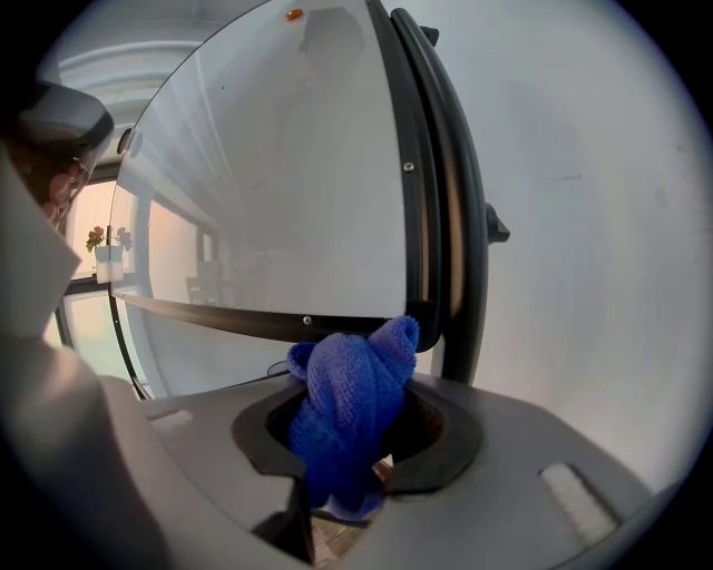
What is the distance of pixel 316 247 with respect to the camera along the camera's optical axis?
0.11 metres

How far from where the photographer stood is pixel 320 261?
0.363 feet

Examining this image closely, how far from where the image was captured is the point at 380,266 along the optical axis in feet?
0.34

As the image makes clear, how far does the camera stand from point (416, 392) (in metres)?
0.07

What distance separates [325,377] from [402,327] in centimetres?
4.3

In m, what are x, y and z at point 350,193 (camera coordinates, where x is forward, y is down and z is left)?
(0.102, -0.059, 0.005)

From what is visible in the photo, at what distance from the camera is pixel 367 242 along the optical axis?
0.10m

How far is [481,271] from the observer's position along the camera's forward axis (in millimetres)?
72

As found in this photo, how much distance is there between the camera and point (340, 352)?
0.07 metres

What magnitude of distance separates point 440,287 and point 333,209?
81 mm

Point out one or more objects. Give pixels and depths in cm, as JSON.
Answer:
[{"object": "cloth", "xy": [351, 413], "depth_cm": 5.8}]

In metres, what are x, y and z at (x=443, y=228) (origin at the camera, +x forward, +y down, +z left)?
(0.078, -0.028, -0.044)

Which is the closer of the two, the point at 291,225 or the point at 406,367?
the point at 406,367

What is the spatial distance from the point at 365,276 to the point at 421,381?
0.223ft

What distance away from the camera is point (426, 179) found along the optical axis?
0.08 meters

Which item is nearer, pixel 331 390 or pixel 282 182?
pixel 331 390

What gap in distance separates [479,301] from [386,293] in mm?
53
